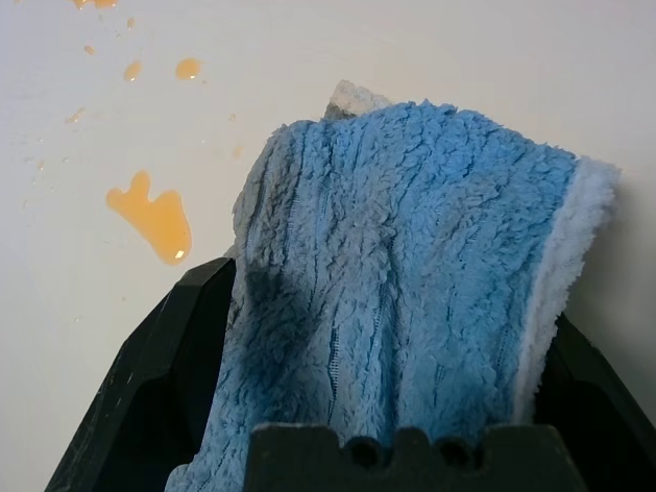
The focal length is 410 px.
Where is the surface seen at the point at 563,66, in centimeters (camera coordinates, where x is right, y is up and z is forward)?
(8.1, 6.2, 14.1)

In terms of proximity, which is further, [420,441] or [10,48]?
[10,48]

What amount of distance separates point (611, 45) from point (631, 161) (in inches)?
1.65

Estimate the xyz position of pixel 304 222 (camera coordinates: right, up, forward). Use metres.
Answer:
(-0.007, 0.007, 0.121)

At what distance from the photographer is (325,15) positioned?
185mm

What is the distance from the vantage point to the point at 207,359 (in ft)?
0.312

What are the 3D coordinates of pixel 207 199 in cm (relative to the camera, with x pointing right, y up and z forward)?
(-5.5, 2.1, 18.7)

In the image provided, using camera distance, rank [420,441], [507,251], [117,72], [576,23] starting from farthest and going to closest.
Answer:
[117,72] > [576,23] > [507,251] > [420,441]

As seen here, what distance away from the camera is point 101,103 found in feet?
0.759

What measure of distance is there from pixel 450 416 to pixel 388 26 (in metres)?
0.153

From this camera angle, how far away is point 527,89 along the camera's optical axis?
144 mm

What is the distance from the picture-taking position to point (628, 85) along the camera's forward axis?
13.2 centimetres

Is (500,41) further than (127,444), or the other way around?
(500,41)

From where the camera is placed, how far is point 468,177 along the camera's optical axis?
0.108 metres

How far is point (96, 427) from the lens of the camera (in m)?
0.064

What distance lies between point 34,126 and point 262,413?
24.7cm

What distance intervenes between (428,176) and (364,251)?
2.6 centimetres

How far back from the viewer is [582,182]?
0.313 ft

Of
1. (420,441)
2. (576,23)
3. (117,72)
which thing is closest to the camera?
(420,441)

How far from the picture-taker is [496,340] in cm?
9.3

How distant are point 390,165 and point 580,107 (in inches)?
2.89

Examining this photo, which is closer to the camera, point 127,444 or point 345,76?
point 127,444

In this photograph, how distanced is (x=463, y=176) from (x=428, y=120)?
0.063 feet
